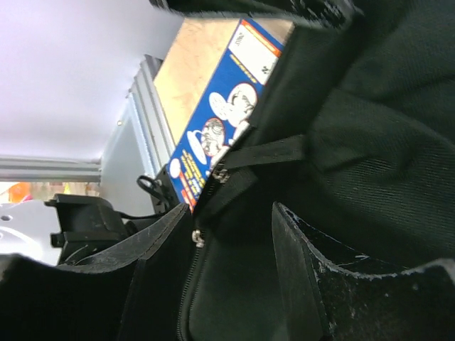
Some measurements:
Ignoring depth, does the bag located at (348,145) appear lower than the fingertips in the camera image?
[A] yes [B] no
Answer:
[B]
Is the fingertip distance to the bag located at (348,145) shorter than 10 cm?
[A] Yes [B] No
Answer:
[A]
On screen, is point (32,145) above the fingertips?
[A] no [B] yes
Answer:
[B]
